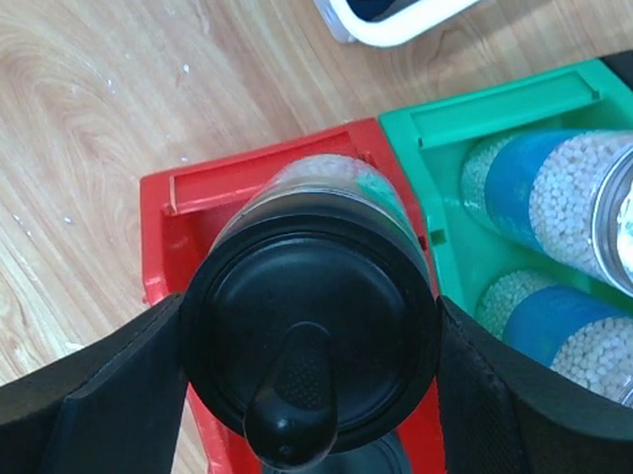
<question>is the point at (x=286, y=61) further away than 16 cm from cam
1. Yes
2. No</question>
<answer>1</answer>
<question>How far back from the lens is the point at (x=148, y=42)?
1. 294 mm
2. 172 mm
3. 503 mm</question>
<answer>1</answer>
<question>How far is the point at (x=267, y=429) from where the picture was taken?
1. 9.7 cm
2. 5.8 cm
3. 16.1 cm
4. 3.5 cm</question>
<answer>1</answer>
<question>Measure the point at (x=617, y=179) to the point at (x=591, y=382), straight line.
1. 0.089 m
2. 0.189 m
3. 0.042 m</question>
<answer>1</answer>
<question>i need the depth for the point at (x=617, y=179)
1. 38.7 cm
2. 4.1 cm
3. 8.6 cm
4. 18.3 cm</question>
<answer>4</answer>
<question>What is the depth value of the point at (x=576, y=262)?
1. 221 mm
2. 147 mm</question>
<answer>1</answer>
